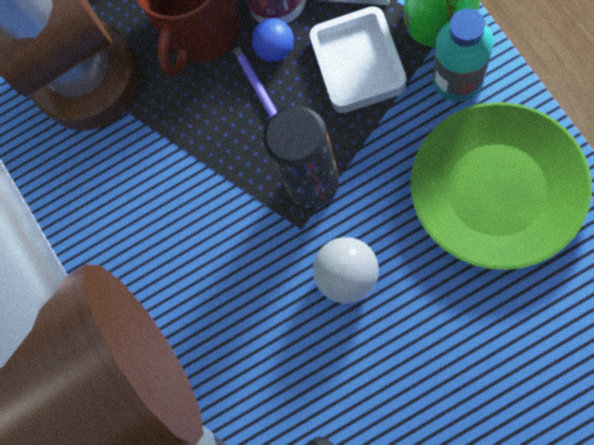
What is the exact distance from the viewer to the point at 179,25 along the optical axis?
686 millimetres

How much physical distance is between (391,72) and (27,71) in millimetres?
350

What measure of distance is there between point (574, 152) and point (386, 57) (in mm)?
208

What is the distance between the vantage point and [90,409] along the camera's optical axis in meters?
0.258

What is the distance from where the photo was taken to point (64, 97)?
733mm

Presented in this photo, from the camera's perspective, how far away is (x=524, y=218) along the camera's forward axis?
66.7cm

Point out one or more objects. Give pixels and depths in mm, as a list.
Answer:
- mug (192, 30): 697 mm
- plate (501, 185): 678 mm

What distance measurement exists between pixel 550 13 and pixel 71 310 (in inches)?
58.67

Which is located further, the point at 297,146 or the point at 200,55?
the point at 200,55

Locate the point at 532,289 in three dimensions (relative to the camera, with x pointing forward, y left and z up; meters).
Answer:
(0.653, -0.217, -0.062)

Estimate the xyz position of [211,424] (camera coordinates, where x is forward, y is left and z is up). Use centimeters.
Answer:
(66.3, 8.0, -18.9)

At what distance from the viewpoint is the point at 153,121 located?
751 millimetres

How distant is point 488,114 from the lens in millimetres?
682

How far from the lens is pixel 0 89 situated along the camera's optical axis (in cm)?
78.8

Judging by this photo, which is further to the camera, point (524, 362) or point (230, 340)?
point (230, 340)

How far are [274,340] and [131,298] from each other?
35.7 centimetres

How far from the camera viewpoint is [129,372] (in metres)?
0.265

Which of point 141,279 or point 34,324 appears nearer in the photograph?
point 34,324
